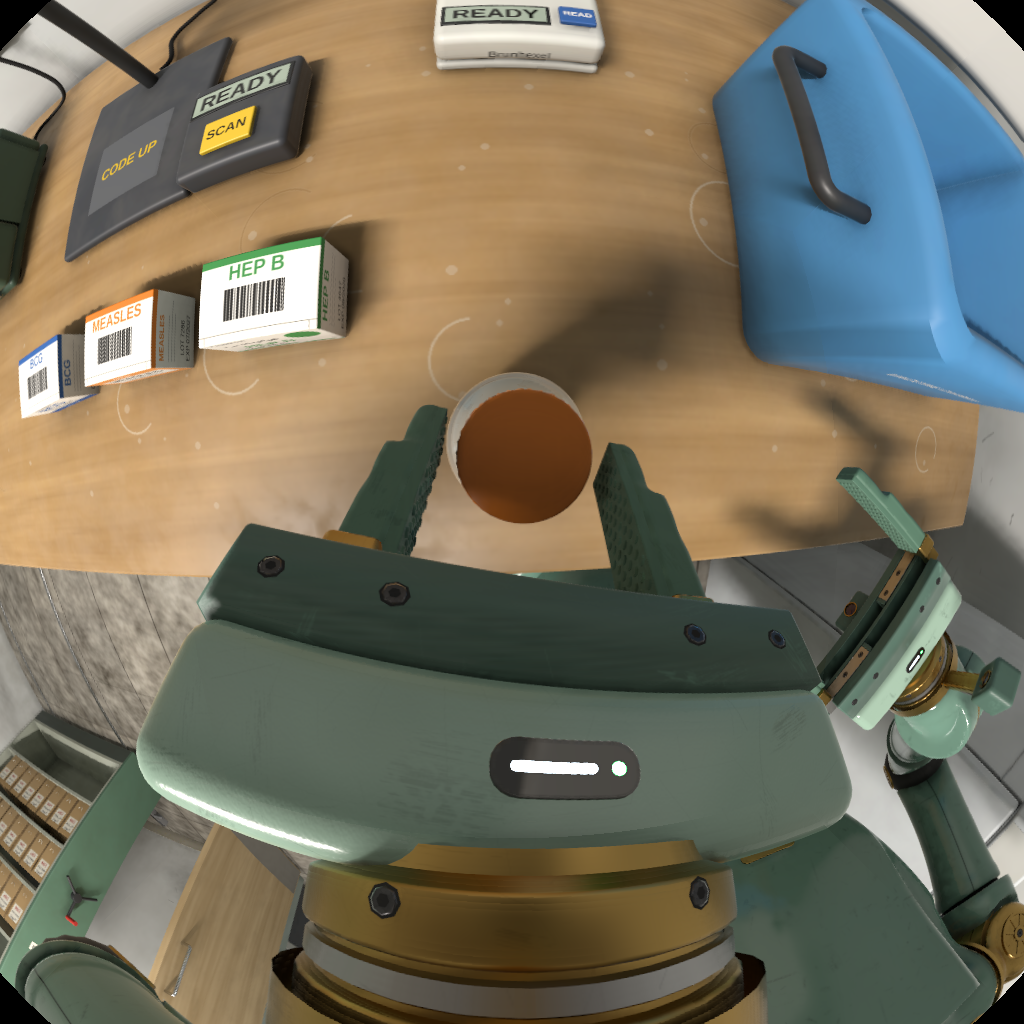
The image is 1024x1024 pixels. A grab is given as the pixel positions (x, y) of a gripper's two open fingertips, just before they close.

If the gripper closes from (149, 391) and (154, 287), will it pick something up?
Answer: Yes

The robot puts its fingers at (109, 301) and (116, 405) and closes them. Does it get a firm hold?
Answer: Yes

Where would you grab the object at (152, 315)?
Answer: [[138, 289], [145, 395]]

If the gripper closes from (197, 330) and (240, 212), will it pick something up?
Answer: No

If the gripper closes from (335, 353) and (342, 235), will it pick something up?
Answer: Yes

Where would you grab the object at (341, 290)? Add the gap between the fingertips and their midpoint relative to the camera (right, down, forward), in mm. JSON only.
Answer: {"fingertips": [[284, 362], [295, 239]], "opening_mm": 83, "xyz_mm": [-140, -134, 211]}

